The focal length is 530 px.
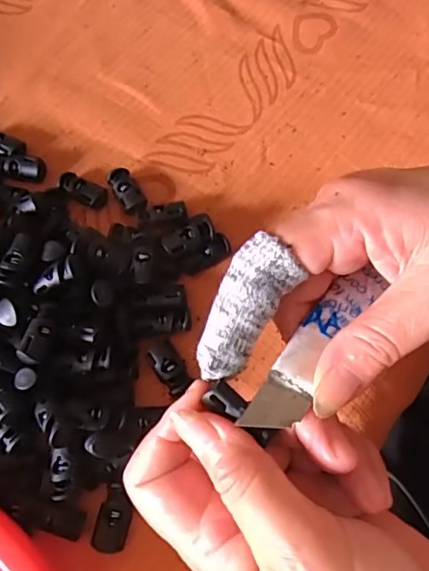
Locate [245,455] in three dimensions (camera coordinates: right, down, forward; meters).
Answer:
(0.010, 0.054, 0.169)

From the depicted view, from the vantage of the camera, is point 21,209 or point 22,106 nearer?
point 21,209

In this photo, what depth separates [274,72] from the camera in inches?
12.90

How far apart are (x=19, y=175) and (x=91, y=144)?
4.4 centimetres

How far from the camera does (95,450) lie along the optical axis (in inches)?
8.83

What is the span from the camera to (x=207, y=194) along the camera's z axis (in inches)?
11.69

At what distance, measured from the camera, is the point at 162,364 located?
25.4cm

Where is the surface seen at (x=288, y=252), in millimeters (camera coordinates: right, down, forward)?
(25, -11, 174)

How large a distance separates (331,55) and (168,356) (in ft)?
0.723

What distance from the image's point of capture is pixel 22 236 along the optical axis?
0.260 metres

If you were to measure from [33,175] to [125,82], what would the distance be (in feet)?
0.278

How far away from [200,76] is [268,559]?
27.7cm

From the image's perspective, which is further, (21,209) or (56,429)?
(21,209)

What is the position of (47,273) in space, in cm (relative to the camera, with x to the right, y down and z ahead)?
(-7.9, -0.6, 25.6)

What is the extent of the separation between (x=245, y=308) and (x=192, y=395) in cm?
3.6

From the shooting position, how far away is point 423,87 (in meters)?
0.316

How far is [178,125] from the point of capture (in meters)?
0.317

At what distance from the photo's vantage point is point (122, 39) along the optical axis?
34.5 centimetres

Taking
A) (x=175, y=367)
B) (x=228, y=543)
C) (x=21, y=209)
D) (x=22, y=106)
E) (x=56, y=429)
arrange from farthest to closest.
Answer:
(x=22, y=106)
(x=21, y=209)
(x=175, y=367)
(x=56, y=429)
(x=228, y=543)

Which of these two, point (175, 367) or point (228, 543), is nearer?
point (228, 543)

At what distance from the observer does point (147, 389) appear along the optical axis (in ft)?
0.852

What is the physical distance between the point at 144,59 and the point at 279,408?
0.839ft

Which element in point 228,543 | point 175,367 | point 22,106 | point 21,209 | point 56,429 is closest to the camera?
point 228,543
